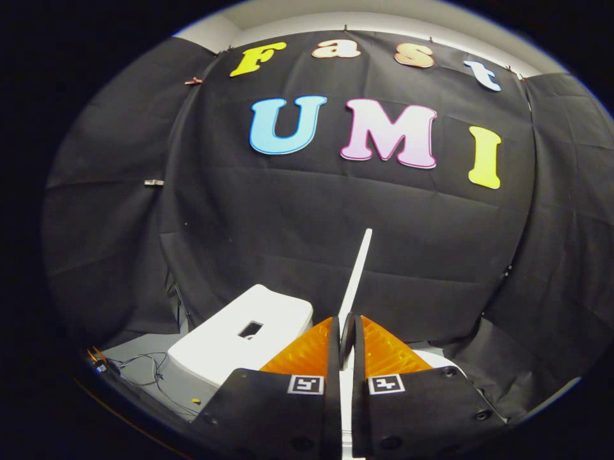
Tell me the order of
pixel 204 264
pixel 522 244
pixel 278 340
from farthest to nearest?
1. pixel 204 264
2. pixel 522 244
3. pixel 278 340

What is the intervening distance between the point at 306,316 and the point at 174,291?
1107mm

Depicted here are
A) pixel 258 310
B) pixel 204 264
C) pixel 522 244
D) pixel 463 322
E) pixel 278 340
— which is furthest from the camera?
pixel 204 264

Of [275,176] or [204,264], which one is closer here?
[275,176]

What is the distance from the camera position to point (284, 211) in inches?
33.69

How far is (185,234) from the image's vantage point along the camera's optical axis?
1064 millimetres

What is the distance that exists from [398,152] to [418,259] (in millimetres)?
487

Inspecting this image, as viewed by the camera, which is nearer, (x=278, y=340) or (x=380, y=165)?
(x=278, y=340)

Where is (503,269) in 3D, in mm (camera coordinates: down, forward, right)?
(202, 617, 867)

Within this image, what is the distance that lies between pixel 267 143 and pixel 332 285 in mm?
754

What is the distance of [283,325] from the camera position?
1.382 feet

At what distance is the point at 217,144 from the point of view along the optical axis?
2.973 feet

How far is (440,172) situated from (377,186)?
0.26 m

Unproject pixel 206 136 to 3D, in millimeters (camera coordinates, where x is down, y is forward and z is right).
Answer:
(-564, 921, -561)

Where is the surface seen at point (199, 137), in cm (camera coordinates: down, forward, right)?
(-57.8, 94.3, -62.6)

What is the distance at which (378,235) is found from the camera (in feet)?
2.47

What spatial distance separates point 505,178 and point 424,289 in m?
0.67

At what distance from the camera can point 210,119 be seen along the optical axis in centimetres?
90.5

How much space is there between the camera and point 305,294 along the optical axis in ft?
2.95

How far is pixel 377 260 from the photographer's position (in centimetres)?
77.3

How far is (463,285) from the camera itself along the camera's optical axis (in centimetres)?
68.9

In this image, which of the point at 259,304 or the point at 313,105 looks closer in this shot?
the point at 259,304

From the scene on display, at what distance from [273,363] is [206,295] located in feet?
4.21
